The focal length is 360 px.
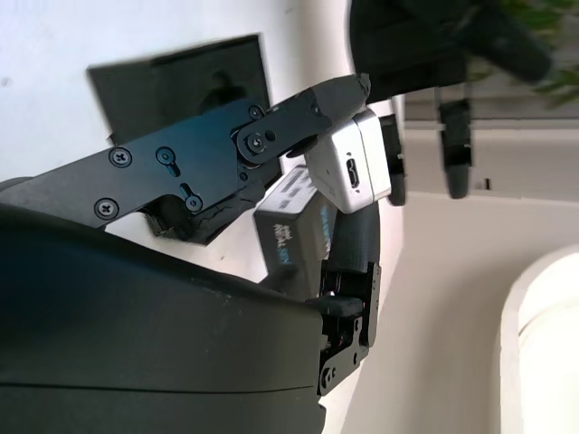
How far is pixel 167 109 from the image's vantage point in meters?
0.150

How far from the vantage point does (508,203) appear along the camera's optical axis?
123.1 cm

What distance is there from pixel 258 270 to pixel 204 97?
17.1 cm

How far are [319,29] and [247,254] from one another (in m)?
0.240

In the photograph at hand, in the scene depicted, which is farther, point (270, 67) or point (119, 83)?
point (270, 67)

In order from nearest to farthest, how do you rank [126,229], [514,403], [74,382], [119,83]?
[74,382] → [119,83] → [126,229] → [514,403]

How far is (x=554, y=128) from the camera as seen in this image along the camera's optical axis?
1765 mm

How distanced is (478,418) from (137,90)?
0.774m

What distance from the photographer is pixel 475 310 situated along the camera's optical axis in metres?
0.862

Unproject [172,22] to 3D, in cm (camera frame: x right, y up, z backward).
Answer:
(-6.8, 10.7, -19.2)

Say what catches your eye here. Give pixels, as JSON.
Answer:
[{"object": "small port", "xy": [353, 174]}]

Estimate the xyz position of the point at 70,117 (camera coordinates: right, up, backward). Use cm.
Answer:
(-9.7, 4.3, -15.0)

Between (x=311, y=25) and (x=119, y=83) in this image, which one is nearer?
(x=119, y=83)

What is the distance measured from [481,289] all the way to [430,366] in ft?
0.976

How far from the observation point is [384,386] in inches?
27.59

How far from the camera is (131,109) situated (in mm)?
154

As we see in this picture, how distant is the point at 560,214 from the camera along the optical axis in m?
1.165

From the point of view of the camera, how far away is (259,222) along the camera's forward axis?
29.0cm
